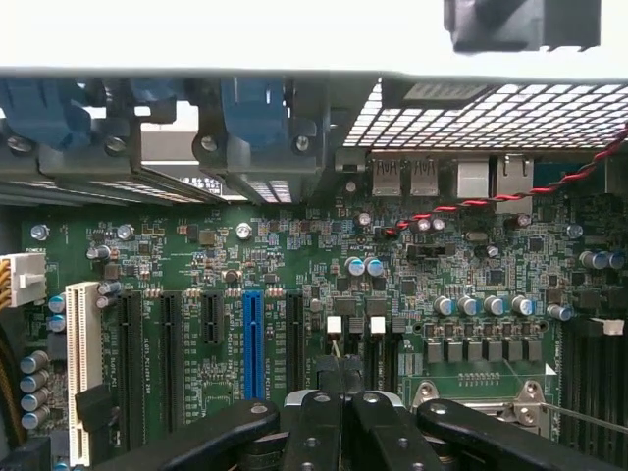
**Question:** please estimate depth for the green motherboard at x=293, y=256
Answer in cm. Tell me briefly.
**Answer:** In this image, the depth of the green motherboard at x=293, y=256 is roughly 19.6cm.

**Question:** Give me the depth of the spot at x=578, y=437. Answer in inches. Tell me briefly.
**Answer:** Measured from the camera, the spot at x=578, y=437 is 8.0in away.

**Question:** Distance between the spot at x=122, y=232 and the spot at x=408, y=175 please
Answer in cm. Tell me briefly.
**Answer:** Measured point to point, the spot at x=122, y=232 and the spot at x=408, y=175 are 14.2cm apart.

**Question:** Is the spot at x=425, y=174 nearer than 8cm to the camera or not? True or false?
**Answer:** False.

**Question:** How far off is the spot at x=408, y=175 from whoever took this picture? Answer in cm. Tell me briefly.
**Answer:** The range from the camera to the spot at x=408, y=175 is 18.2cm.

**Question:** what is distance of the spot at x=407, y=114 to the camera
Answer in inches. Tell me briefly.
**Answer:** In this image, the depth of the spot at x=407, y=114 is roughly 4.5in.

